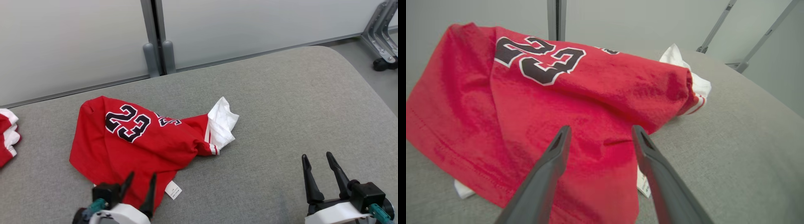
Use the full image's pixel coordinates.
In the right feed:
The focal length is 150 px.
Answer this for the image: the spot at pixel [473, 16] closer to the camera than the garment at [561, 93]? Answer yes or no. No.
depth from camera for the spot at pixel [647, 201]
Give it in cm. About 15 centimetres.
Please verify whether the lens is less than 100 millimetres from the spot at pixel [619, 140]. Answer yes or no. No.
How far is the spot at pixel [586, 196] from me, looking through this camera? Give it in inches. About 5 inches.
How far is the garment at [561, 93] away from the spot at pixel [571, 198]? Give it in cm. About 10 centimetres.
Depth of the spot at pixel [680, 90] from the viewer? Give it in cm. About 15 centimetres.
